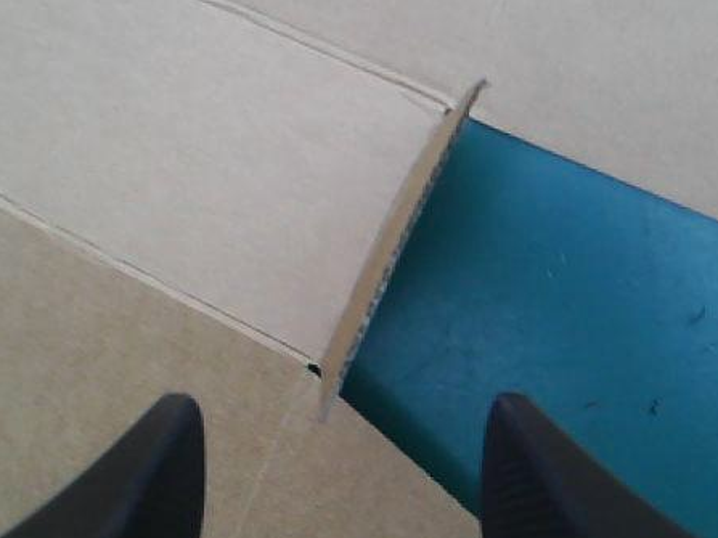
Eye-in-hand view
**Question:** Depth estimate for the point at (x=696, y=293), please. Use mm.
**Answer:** ~256 millimeters

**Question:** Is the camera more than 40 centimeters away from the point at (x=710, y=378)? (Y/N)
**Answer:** N

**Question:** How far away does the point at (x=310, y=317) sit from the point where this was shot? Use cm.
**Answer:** ~28.5 centimeters

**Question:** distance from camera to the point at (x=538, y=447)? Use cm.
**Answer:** ~10.1 centimeters

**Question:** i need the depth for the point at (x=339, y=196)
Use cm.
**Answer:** ~27.8 centimeters

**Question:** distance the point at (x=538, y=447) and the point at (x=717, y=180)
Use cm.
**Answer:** ~17.9 centimeters

